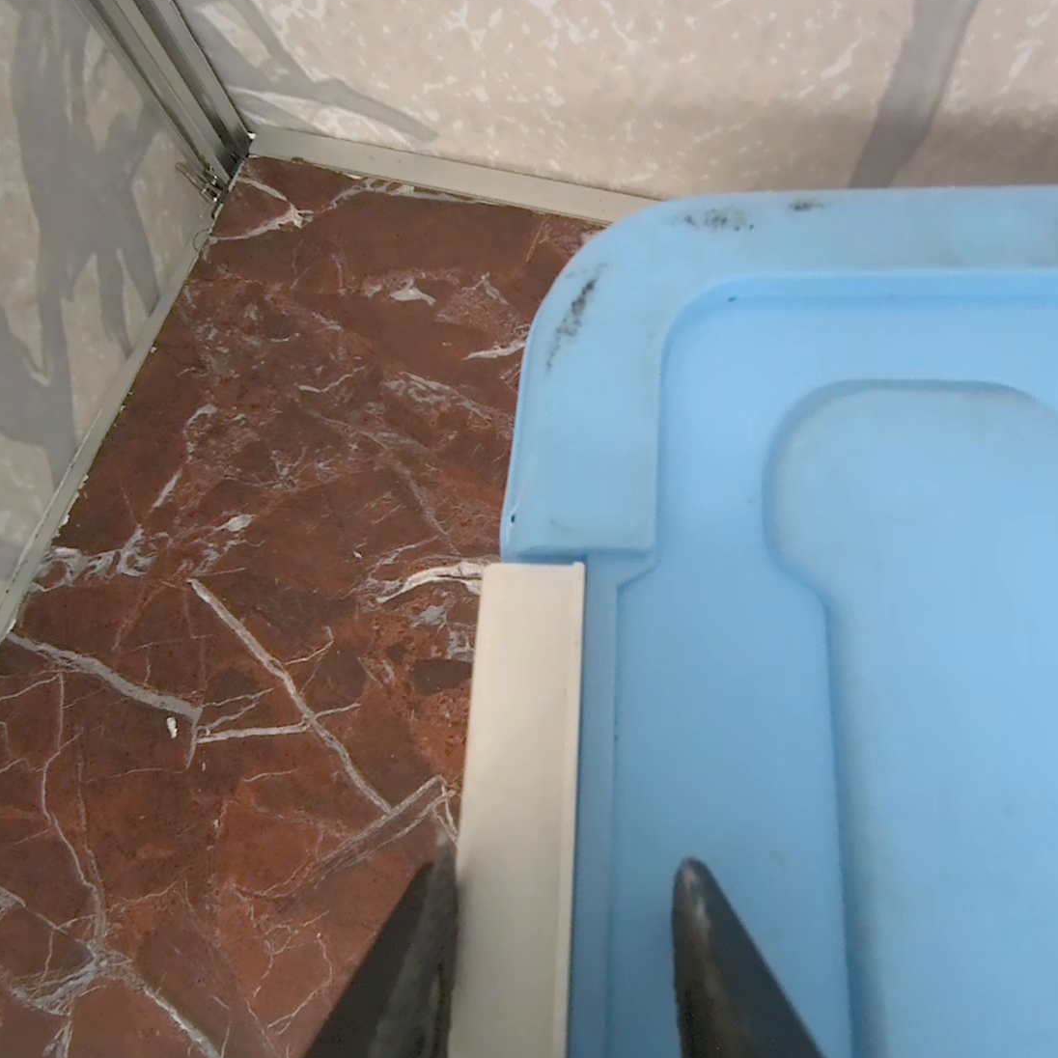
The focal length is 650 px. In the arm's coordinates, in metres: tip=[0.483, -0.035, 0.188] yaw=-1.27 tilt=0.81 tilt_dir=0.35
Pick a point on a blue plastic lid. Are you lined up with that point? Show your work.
Blue plastic lid: pixel (1016, 487)
Where the gripper would land if lowered vertically: (559, 908)
Error right in the picture ≈ 0.079 m
Error up in the picture ≈ 0.059 m
Picture right, in the arm's axes = (cos(yaw), sin(yaw)) = (cos(-1.27), sin(-1.27)) = (0.296, -0.955)
Picture up, in the arm's axes = (-sin(yaw), cos(yaw)) = (0.955, 0.296)
Move = error right × picture right + error up × picture up = 0.079 × (0.296, -0.955) + 0.059 × (0.955, 0.296) = (0.080, -0.058) m
New position = tip + move = (0.483, -0.035) + (0.080, -0.058) = (0.563, -0.093) m
Length of the move = √(0.080² + (-0.058)²) = 0.099 m
Lined up (within 0.02 m)? 0.099 ≥ 0.02, so no
